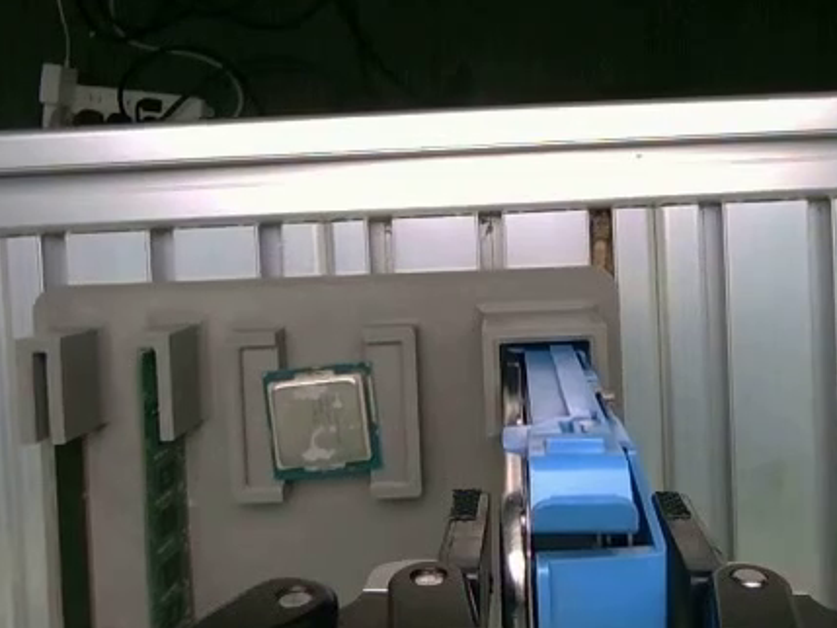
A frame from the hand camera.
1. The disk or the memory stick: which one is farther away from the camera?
the memory stick
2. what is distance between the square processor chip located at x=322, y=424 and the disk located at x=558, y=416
4.6 inches
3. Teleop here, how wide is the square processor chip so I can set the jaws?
1.4 inches
